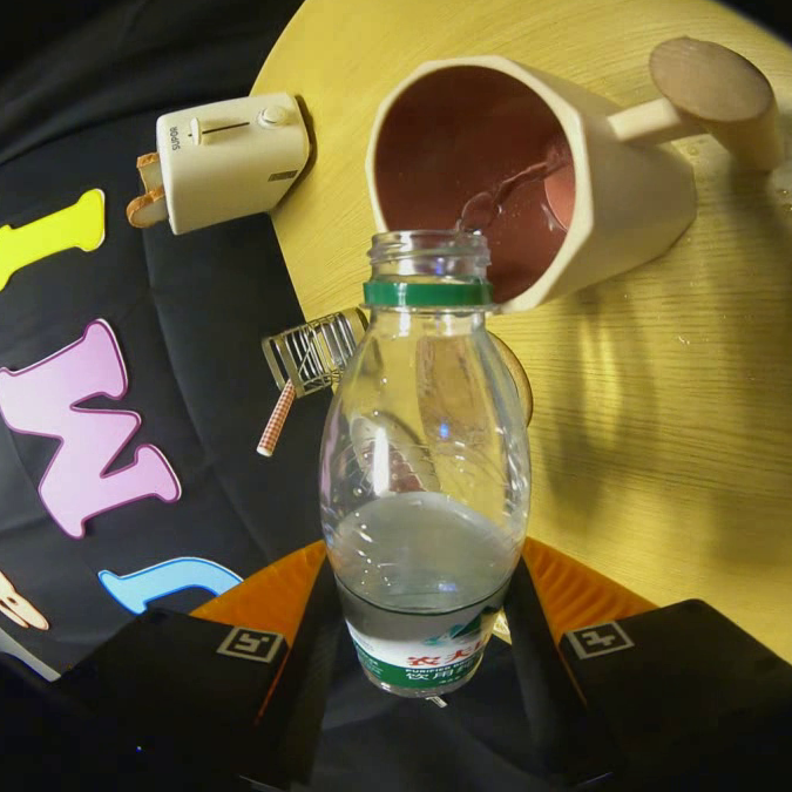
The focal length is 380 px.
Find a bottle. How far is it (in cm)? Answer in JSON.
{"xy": [425, 467], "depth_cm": 8.9}
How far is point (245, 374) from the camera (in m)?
0.590
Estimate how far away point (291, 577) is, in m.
0.105
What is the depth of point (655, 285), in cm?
15.9
